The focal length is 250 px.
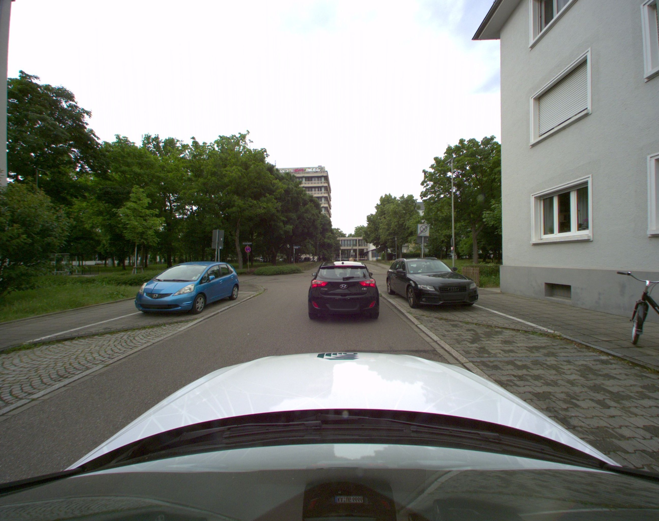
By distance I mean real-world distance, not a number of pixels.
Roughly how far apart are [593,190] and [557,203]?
130 inches

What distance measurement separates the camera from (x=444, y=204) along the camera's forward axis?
24.4 m

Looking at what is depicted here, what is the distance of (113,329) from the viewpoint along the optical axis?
563 cm

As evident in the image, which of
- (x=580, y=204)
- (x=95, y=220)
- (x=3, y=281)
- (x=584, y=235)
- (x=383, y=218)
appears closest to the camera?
(x=3, y=281)

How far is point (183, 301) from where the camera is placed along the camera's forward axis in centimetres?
688

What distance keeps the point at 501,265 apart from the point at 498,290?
3.50ft

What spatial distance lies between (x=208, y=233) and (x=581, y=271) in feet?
105

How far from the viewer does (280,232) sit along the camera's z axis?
2788 cm

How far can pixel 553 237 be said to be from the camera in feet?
24.2

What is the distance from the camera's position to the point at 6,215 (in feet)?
22.6

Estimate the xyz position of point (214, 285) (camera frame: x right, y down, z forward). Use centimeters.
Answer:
(-397, 87, 821)

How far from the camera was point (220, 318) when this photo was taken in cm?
685

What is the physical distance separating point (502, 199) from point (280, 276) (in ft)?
61.6

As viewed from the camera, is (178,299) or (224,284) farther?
(224,284)

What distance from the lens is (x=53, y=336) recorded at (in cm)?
503

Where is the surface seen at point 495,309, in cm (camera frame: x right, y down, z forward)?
(424, 131, 647)

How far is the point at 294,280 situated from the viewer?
17697 millimetres

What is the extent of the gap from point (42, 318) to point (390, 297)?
33.3ft

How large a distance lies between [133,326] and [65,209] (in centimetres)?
608

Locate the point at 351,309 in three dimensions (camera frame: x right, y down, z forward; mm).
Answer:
(393, 1150, 5645)

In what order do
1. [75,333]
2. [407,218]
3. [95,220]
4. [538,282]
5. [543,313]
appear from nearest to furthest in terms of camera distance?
[75,333], [543,313], [538,282], [95,220], [407,218]

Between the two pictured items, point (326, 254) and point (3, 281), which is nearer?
point (3, 281)

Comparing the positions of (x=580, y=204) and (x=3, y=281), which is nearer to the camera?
(x=3, y=281)
